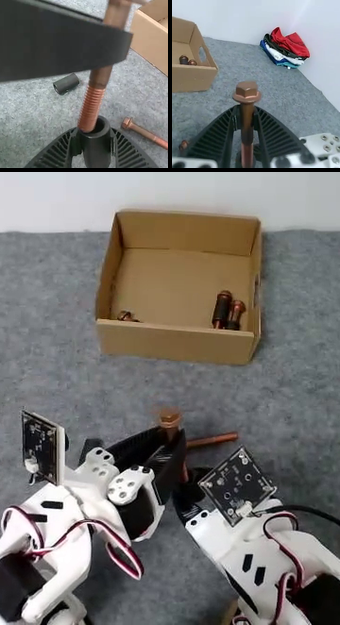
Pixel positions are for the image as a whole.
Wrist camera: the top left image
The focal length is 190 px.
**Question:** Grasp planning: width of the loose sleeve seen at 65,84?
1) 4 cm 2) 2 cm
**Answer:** 2) 2 cm

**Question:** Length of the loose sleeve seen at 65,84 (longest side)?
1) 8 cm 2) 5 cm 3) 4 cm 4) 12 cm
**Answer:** 3) 4 cm

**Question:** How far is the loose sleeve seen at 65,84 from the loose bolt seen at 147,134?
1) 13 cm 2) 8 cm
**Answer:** 1) 13 cm

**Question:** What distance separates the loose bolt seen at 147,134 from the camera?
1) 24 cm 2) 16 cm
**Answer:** 1) 24 cm

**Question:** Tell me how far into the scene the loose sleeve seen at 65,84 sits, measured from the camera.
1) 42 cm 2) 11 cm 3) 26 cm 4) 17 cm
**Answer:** 3) 26 cm

